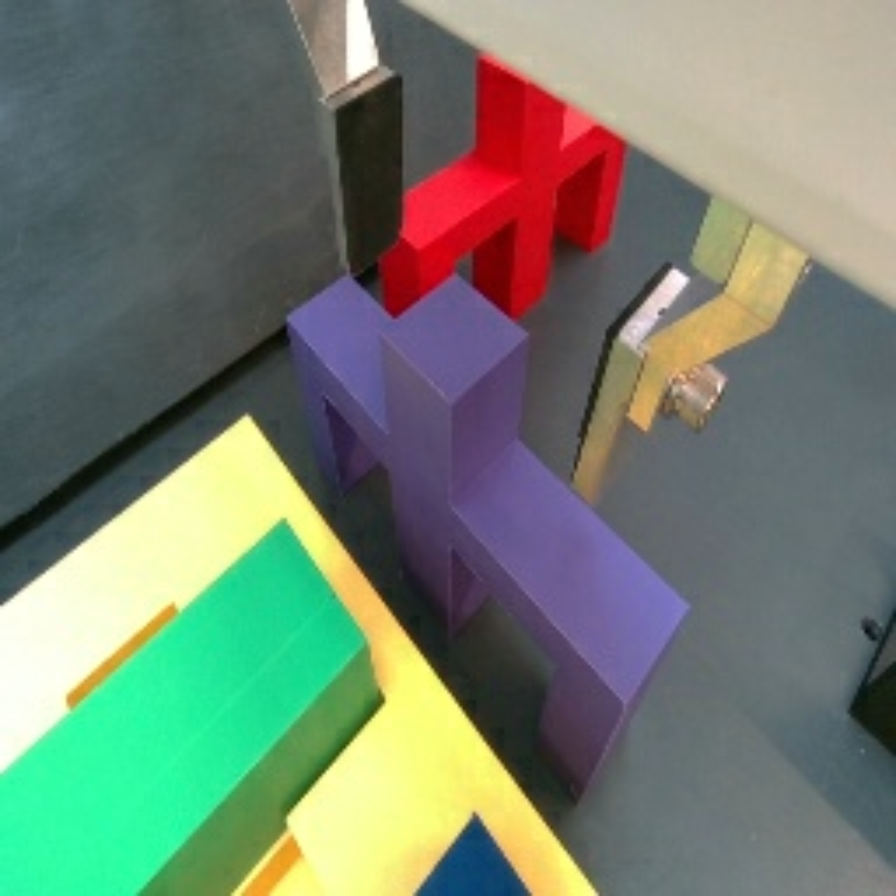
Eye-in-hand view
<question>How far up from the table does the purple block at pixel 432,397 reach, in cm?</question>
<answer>Approx. 10.0 centimeters</answer>
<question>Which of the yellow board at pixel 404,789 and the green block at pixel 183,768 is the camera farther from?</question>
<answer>The yellow board</answer>
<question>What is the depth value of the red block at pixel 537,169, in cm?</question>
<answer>Approx. 26.0 centimeters</answer>
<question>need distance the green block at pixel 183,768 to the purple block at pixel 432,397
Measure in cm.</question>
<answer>Approx. 8.7 centimeters</answer>
